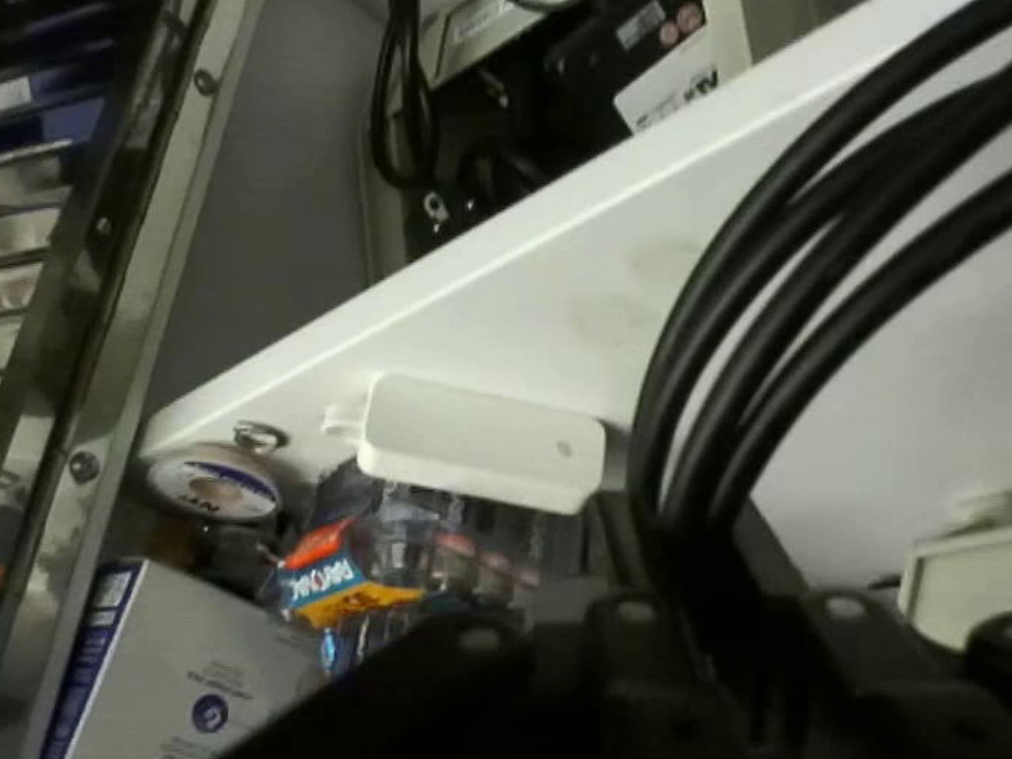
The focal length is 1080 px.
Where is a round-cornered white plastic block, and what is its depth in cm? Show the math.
Position in the image: (480, 442)
Opposite edges: (327, 413), (606, 468)
Size in the image = sqrt((606 - 327)^2 + (468 - 413)^2) = 284 px
Real size ≈ 8.2 cm
Distance from the camera = focal length * real size / size in the image = 1080 * 8.2 / 284 = 31.2 cm
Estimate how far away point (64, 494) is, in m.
0.36
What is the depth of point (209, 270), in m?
0.46
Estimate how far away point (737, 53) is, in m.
0.39
